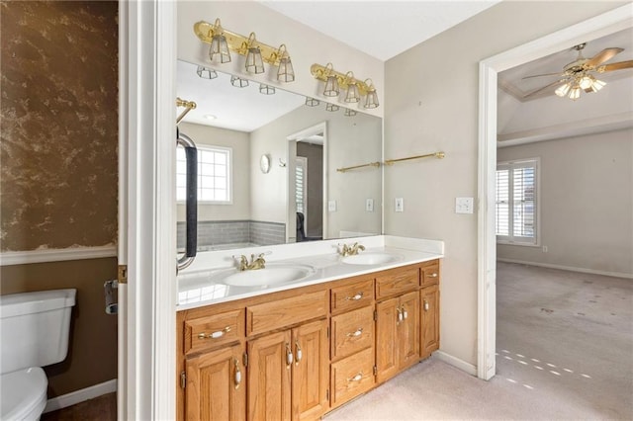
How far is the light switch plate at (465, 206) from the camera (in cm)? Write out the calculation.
Endpoints: (454, 205), (473, 205)
Real size: about 13.6 cm
Size in the image = 473 - 454 = 19 px
Focal length: about 290 px
Distance from the camera = focal length * real size / size in the image = 290 * 13.6 / 19 = 207.6 cm
